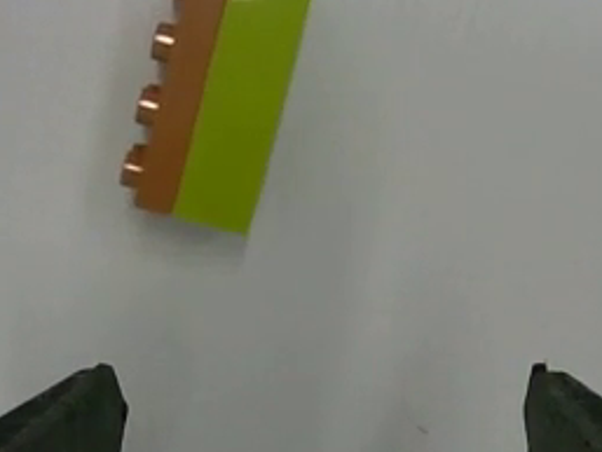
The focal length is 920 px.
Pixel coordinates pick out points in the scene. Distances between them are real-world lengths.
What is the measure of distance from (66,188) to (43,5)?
0.156 feet

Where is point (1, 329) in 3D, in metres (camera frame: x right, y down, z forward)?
(-0.083, 0.029, 0.260)

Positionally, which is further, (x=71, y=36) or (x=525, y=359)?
(x=525, y=359)

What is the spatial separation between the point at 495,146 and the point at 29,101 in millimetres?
128

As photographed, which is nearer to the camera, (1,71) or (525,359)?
(1,71)

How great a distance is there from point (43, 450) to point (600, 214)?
195 millimetres

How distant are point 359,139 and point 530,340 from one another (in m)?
0.080

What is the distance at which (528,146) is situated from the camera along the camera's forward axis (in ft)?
0.856

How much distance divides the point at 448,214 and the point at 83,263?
104mm

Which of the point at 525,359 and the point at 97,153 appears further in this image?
the point at 525,359

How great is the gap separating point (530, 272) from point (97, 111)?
0.430 feet

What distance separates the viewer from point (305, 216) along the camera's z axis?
260 mm

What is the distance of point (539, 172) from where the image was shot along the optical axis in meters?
0.262

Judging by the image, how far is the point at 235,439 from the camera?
0.271m

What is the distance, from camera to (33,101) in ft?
0.817

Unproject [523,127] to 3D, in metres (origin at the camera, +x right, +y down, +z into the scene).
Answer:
(0.063, -0.028, 0.260)

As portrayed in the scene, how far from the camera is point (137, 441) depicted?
0.269 m

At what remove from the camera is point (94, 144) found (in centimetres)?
25.2

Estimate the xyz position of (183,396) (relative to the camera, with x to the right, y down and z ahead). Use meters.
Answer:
(-0.034, 0.050, 0.267)

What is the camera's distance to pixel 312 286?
26.4 cm

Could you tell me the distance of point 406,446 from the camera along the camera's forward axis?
0.276m
